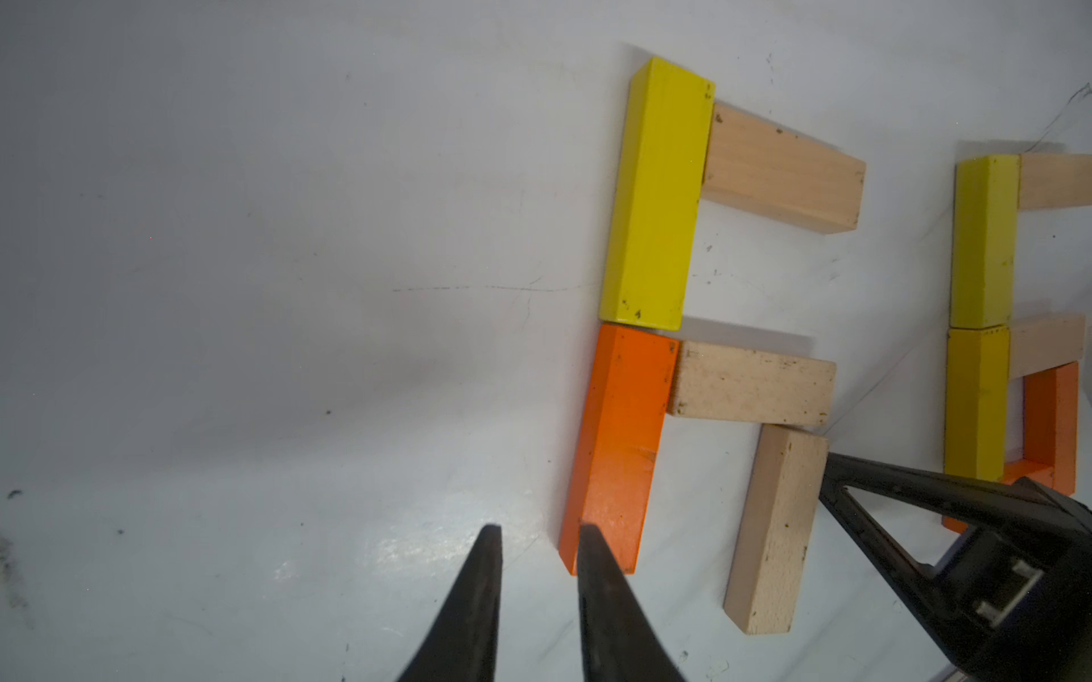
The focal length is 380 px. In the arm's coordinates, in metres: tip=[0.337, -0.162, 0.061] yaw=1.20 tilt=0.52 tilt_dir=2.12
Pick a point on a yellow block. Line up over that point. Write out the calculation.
Yellow block: pixel (669, 112)
Going straight down, the gripper lands at: (497, 468)
Error right in the image ≈ 0.060 m
Error up in the image ≈ 0.121 m
Image right, in the arm's axes = (cos(yaw), sin(yaw)) = (cos(1.20), sin(1.20)) = (0.362, 0.932)
Image up, in the arm's axes = (-sin(yaw), cos(yaw)) = (-0.932, 0.362)
Move = error right × image right + error up × image up = 0.060 × (0.362, 0.932) + 0.121 × (-0.932, 0.362) = (-0.091, 0.100) m
Target = tip + move = (0.337, -0.162) + (-0.091, 0.100) = (0.246, -0.062) m
Distance to move = √((-0.091)² + 0.100²) = 0.135 m
Lined up before the move (within 0.02 m)? 0.135 ≥ 0.02, so no
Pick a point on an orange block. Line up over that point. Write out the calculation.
Orange block: pixel (635, 356)
Going straight down, the gripper lands at: (497, 468)
Error right in the image ≈ 0.049 m
Error up in the image ≈ 0.039 m
Image right, in the arm's axes = (cos(yaw), sin(yaw)) = (cos(1.20), sin(1.20)) = (0.362, 0.932)
Image up, in the arm's axes = (-sin(yaw), cos(yaw)) = (-0.932, 0.362)
Move = error right × image right + error up × image up = 0.049 × (0.362, 0.932) + 0.039 × (-0.932, 0.362) = (-0.019, 0.060) m
Target = tip + move = (0.337, -0.162) + (-0.019, 0.060) = (0.318, -0.102) m
Distance to move = √((-0.019)² + 0.060²) = 0.063 m
Lined up before the move (within 0.02 m)? 0.063 ≥ 0.02, so no
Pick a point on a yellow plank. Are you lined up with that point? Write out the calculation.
Yellow plank: pixel (976, 349)
Going straight down, the gripper lands at: (497, 468)
Error right in the image ≈ 0.272 m
Error up in the image ≈ 0.032 m
Image right, in the arm's axes = (cos(yaw), sin(yaw)) = (cos(1.20), sin(1.20)) = (0.362, 0.932)
Image up, in the arm's axes = (-sin(yaw), cos(yaw)) = (-0.932, 0.362)
Move = error right × image right + error up × image up = 0.272 × (0.362, 0.932) + 0.032 × (-0.932, 0.362) = (0.069, 0.265) m
Target = tip + move = (0.337, -0.162) + (0.069, 0.265) = (0.406, 0.103) m
Distance to move = √(0.069² + 0.265²) = 0.274 m
Lined up (within 0.02 m)? 0.274 ≥ 0.02, so no
